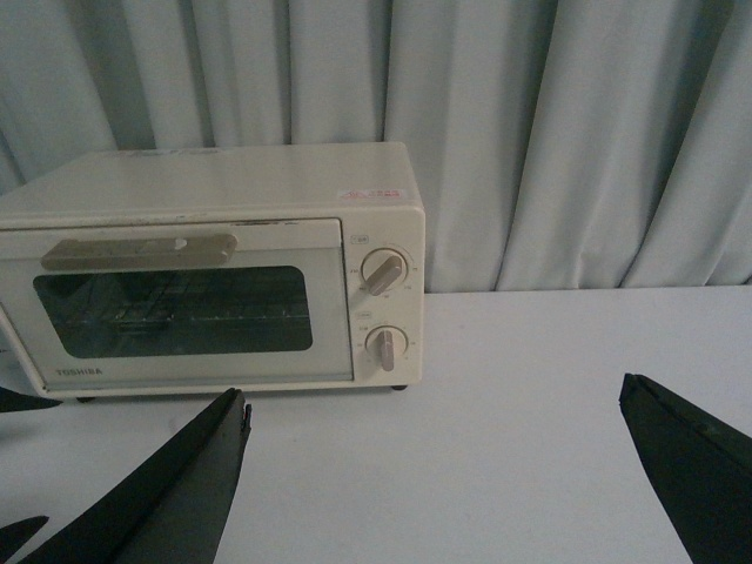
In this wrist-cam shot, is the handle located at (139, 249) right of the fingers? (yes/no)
no
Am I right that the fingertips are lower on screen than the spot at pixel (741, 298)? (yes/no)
yes
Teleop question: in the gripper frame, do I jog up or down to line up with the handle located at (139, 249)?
down
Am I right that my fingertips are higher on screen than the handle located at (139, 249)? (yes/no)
no
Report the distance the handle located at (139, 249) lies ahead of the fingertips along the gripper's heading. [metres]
0.231 meters
